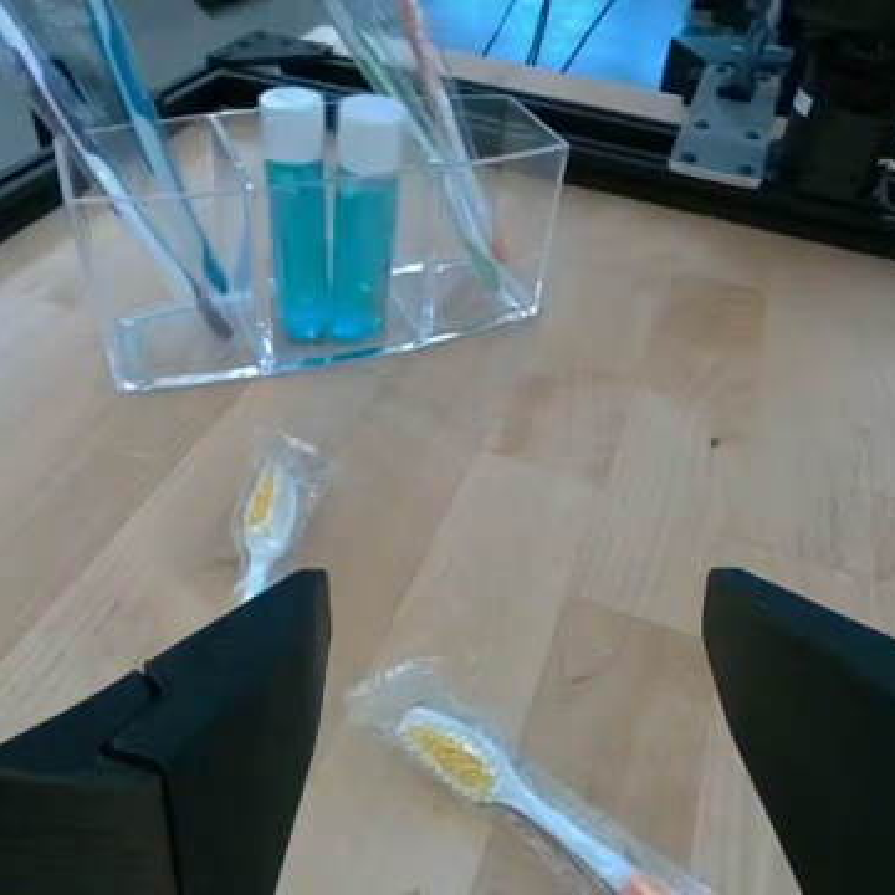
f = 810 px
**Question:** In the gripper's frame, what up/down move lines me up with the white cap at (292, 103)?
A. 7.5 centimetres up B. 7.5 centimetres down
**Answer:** A

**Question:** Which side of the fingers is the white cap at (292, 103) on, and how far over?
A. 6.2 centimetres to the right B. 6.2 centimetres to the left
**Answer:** B

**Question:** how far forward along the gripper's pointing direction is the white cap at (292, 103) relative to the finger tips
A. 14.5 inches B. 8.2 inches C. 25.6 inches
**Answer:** B

